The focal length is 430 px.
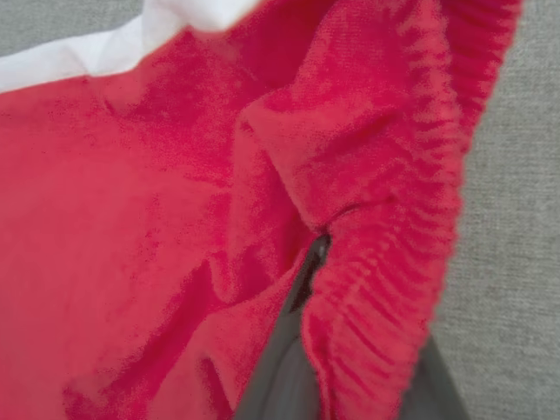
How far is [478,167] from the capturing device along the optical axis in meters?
0.131

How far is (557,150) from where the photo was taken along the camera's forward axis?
0.124 m

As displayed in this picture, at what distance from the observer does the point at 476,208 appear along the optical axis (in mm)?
129

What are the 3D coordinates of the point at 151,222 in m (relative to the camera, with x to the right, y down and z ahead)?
(-0.045, 0.004, 0.160)

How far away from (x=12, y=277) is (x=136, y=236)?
0.185 ft

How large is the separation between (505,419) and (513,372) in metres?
0.013

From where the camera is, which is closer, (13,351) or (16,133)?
(13,351)

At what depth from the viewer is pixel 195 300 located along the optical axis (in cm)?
14.7

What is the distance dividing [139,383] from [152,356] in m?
0.012

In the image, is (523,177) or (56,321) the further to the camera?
(56,321)

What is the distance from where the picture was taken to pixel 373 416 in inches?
2.41

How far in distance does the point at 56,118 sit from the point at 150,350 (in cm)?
10.6

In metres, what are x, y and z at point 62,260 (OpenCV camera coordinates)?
(-0.081, 0.019, 0.170)

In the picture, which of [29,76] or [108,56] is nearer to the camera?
[108,56]

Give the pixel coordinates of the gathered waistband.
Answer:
(403, 187)

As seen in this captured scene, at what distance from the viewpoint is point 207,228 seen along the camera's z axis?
0.489 ft

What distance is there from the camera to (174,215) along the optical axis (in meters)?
0.156

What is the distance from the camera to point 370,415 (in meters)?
0.061
